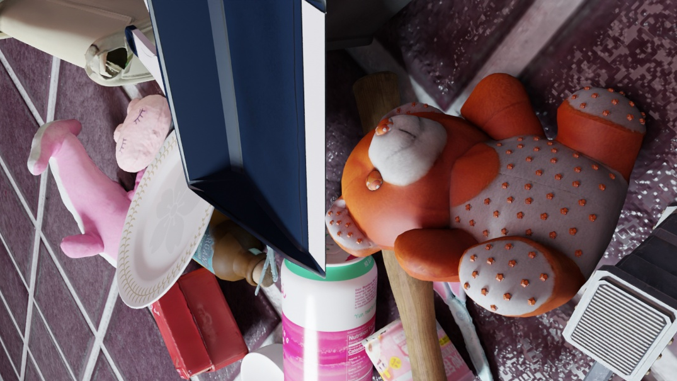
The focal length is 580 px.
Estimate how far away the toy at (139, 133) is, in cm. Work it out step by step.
Edge pixels: (161, 95), (121, 169)
Actual span ≈ 11.0 cm
Apparent span = sqrt((161 - 121)^2 + (169 - 95)^2) = 84 px
Distance from the camera = focal length * actual span / apparent span = 580 * 11.0 / 84 = 76.0 cm
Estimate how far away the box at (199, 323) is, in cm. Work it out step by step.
Edge pixels: (180, 276), (222, 368)
Actual span ≈ 13.0 cm
Apparent span = sqrt((222 - 180)^2 + (368 - 276)^2) = 101 px
Distance from the camera = focal length * actual span / apparent span = 580 * 13.0 / 101 = 74.7 cm
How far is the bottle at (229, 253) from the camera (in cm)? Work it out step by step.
Edge pixels: (204, 233), (273, 283)
Actual span ≈ 9.9 cm
Apparent span = sqrt((273 - 204)^2 + (283 - 233)^2) = 85 px
Distance from the camera = focal length * actual span / apparent span = 580 * 9.9 / 85 = 67.6 cm
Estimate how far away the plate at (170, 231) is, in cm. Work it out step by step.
Edge pixels: (174, 132), (132, 308)
Actual span ≈ 21.2 cm
Apparent span = sqrt((174 - 132)^2 + (308 - 132)^2) = 181 px
Distance from the camera = focal length * actual span / apparent span = 580 * 21.2 / 181 = 67.9 cm
